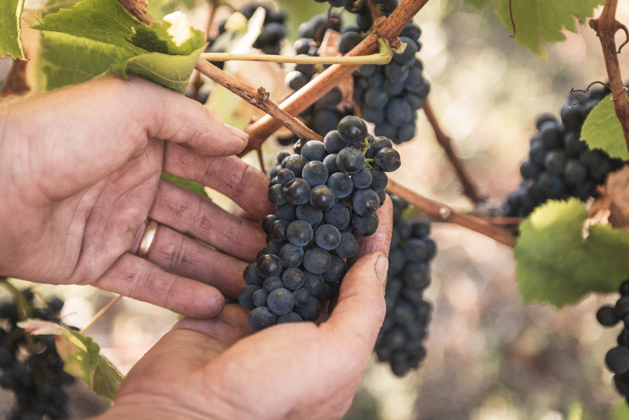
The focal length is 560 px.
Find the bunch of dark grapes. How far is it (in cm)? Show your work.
Pixel: (315, 221)
Endpoints: (255, 331), (364, 123)
Size in the image = √((364 − 255)² + (331 − 123)²) = 235 px
Actual size ≈ 11.3 cm
Distance = focal length × actual size / size in the image = 560 × 11.3 / 235 = 26.9 cm
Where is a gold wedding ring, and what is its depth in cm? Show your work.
Pixel: (147, 239)
Endpoints: (140, 257), (154, 221)
Size in the image = √((154 − 140)² + (257 − 221)²) = 39 px
Actual size ≈ 2.3 cm
Distance = focal length × actual size / size in the image = 560 × 2.3 / 39 = 33.0 cm
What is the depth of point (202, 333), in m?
0.30
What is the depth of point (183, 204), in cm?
33.1
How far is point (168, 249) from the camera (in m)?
0.33
